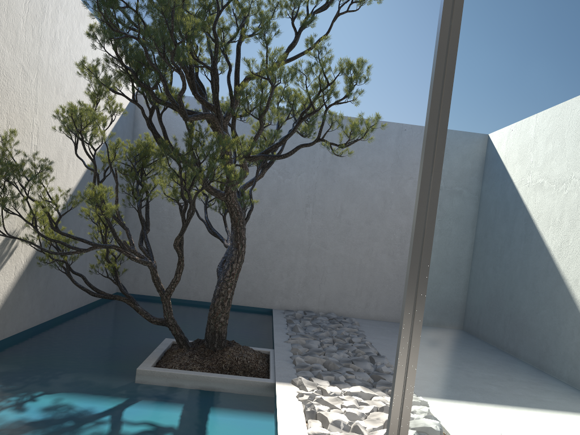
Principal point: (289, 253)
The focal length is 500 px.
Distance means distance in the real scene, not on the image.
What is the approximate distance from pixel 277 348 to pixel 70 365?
1.81 m

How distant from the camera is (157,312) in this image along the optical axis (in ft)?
19.6

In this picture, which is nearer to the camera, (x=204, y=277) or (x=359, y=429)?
(x=359, y=429)

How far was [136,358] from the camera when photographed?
398 centimetres

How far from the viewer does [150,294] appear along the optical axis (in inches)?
271

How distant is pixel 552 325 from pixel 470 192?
341mm

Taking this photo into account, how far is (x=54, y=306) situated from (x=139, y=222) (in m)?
2.22

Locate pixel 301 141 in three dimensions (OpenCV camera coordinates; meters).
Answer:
(0.16, -1.53, 6.86)

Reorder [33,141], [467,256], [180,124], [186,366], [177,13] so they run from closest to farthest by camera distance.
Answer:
[467,256], [177,13], [186,366], [33,141], [180,124]

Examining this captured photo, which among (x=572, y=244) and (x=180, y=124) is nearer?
(x=572, y=244)

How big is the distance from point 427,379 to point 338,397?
2424 mm

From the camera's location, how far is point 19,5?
3614 millimetres

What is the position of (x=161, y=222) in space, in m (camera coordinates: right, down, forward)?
(-1.76, -0.42, 6.83)

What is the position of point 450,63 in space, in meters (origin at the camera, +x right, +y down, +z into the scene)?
(0.33, -0.39, 1.04)

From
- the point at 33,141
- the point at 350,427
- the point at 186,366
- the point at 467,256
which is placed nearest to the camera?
the point at 467,256

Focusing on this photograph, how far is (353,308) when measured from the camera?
23.0ft

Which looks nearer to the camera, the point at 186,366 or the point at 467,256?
the point at 467,256

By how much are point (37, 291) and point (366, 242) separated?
4.18m

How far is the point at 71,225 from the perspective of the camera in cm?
502

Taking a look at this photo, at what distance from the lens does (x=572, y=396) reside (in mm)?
1095

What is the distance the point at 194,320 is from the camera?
5791mm

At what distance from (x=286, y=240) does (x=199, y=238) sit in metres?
1.20

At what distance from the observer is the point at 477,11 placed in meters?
1.04
